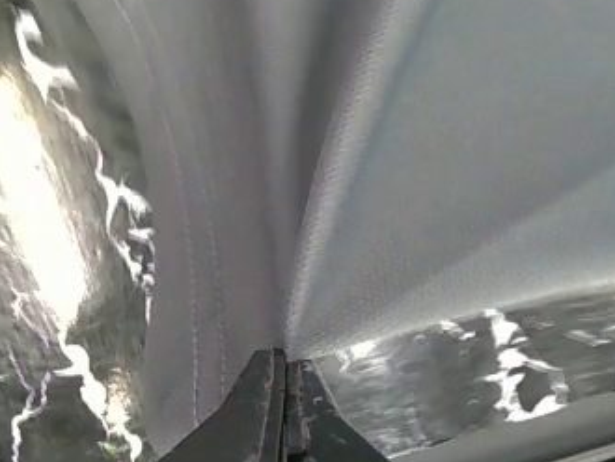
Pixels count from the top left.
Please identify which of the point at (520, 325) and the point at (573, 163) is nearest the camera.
The point at (573, 163).
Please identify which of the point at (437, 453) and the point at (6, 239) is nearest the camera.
The point at (6, 239).
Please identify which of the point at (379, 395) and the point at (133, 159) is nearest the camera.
The point at (133, 159).
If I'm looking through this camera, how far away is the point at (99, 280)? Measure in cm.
25.1 cm.
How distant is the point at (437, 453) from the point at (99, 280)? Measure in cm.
15.4 cm.
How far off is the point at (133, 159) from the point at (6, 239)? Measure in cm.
5.0 cm.
